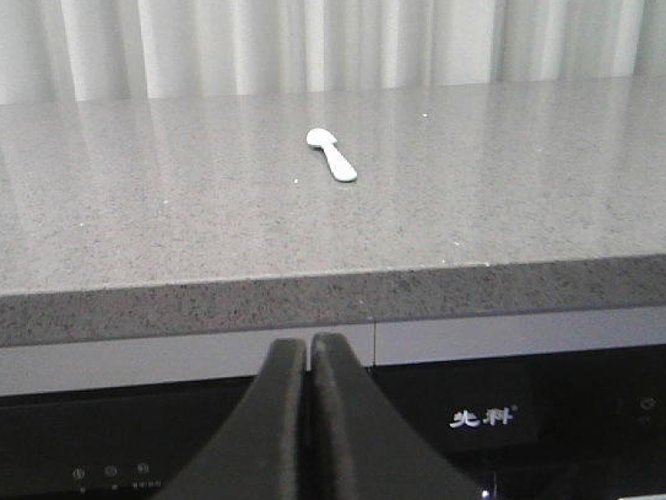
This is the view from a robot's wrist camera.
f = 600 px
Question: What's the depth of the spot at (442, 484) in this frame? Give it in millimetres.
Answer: roughly 73 mm

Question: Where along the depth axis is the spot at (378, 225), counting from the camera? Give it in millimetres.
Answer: roughly 482 mm

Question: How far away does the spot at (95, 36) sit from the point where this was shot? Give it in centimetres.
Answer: roughly 93.9 cm

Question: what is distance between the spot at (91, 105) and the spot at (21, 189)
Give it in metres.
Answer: roughly 0.431 m

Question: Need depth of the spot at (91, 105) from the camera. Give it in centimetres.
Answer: roughly 94.4 cm

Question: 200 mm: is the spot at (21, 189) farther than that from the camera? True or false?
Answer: true

